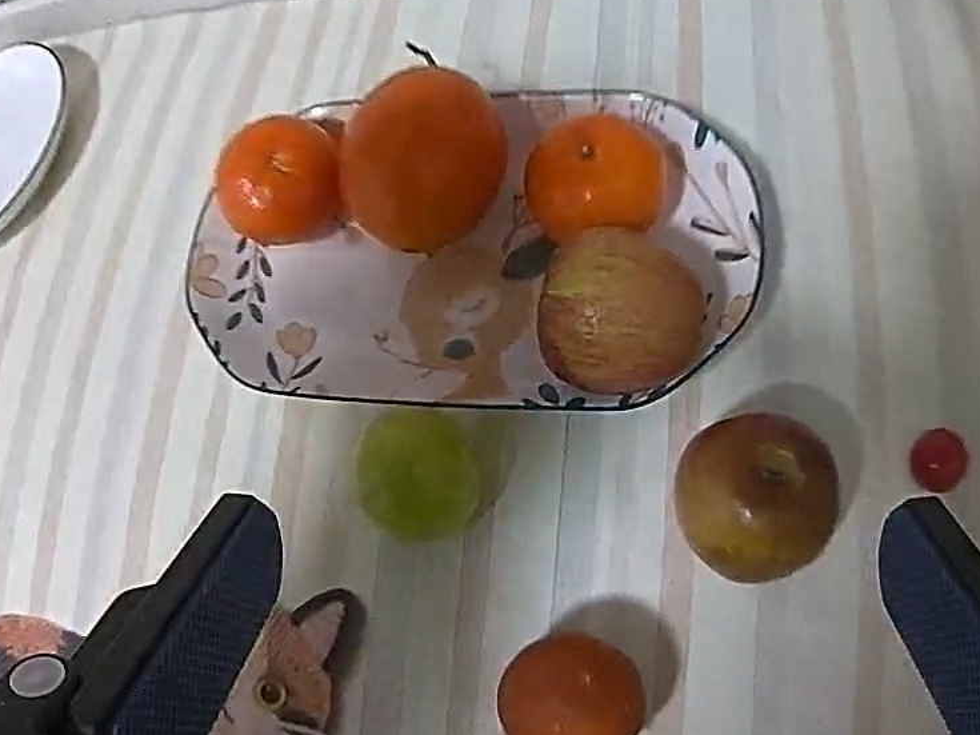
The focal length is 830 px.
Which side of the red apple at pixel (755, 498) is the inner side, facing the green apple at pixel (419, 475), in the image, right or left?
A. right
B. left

B

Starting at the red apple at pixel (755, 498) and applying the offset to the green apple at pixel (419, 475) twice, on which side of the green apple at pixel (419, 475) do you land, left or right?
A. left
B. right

A

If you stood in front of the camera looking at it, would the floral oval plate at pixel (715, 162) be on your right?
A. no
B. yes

A

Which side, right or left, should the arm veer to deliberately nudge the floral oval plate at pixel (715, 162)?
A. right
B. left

A

